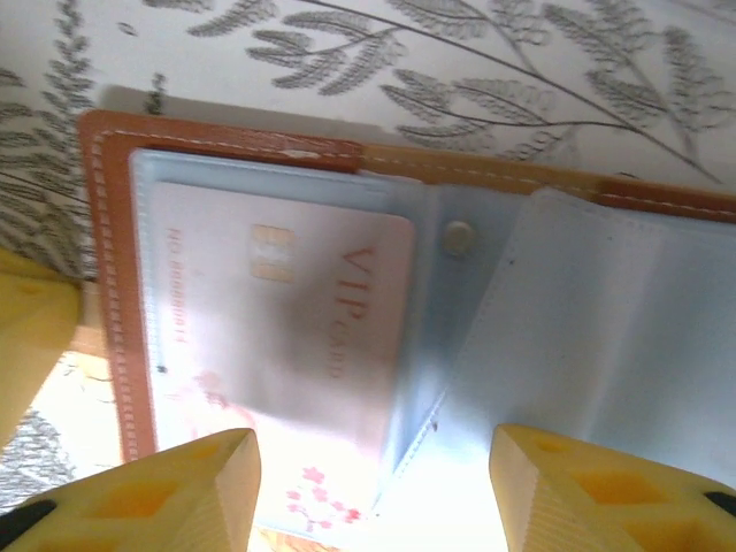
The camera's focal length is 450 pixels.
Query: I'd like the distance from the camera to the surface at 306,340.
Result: 3.7 in.
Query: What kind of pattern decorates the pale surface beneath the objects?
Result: Dark leafy branches
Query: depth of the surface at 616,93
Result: 3.1 in.
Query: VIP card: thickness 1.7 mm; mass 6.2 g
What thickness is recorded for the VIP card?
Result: The recorded thickness of the VIP card is 1.7 mm.
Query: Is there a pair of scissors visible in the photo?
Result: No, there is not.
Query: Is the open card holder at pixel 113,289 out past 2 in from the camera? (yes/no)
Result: Yes.
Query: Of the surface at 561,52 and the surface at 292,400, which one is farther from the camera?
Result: The surface at 292,400.
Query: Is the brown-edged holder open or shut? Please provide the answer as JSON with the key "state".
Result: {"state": "open"}
